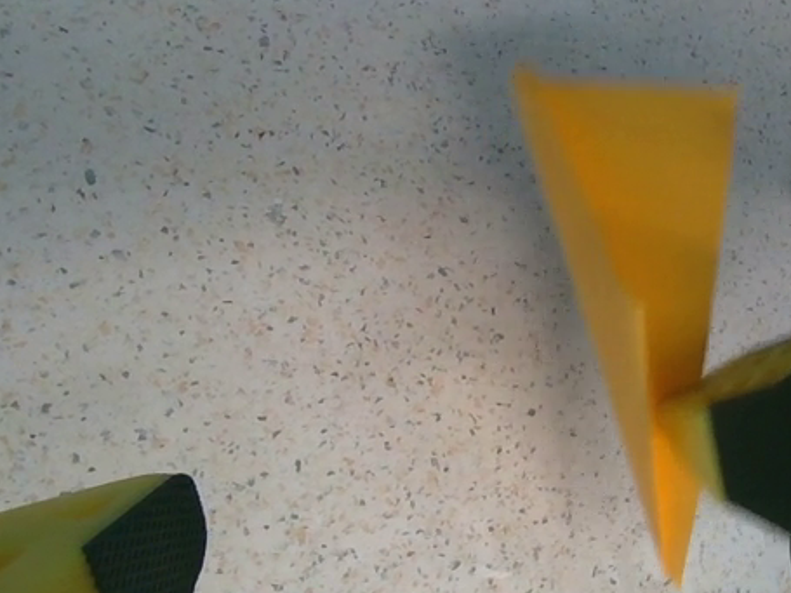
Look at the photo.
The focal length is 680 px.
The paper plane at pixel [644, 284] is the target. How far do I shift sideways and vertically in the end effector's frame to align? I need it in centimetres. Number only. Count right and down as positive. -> 5.3, 4.6
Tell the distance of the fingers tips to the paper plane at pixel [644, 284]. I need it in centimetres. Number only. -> 16.6
